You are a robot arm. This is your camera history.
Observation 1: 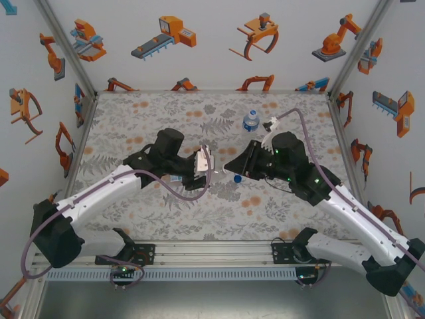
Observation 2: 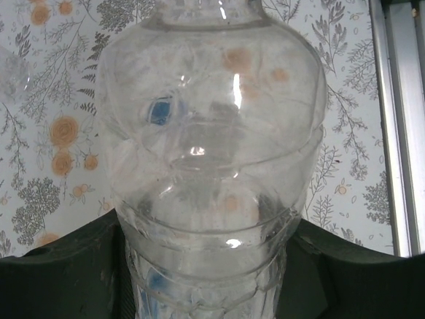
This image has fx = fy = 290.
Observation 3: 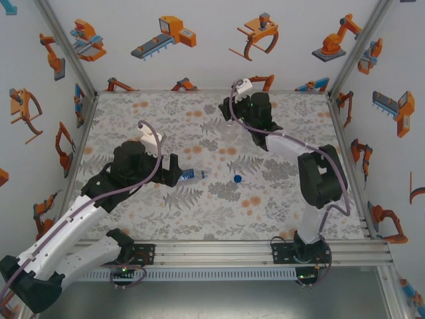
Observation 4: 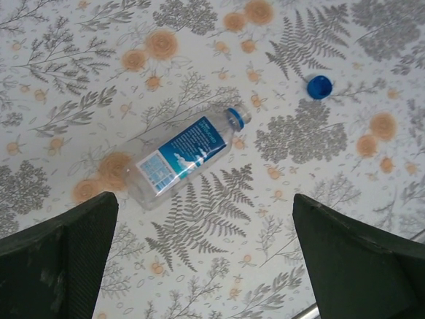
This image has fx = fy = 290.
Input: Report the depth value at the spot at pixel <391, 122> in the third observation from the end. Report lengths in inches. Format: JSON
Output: {"estimate_in": 12.1}
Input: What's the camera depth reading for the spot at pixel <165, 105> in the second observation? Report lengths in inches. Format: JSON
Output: {"estimate_in": 13.1}
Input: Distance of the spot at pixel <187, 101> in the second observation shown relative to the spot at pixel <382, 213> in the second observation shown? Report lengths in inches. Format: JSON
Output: {"estimate_in": 9.5}
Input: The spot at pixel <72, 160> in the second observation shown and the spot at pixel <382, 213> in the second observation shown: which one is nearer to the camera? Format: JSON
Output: {"estimate": "spot at pixel <382, 213> in the second observation shown"}
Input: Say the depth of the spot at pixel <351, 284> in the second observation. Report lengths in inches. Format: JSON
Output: {"estimate_in": 2.0}
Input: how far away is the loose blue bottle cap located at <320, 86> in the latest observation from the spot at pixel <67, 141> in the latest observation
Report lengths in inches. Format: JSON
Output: {"estimate_in": 13.1}
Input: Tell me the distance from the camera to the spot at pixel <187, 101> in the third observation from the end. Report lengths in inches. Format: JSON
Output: {"estimate_in": 13.3}
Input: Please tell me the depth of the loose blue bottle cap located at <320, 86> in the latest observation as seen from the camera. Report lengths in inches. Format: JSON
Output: {"estimate_in": 15.4}
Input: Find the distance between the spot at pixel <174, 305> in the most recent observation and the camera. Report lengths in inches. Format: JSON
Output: {"estimate_in": 12.7}
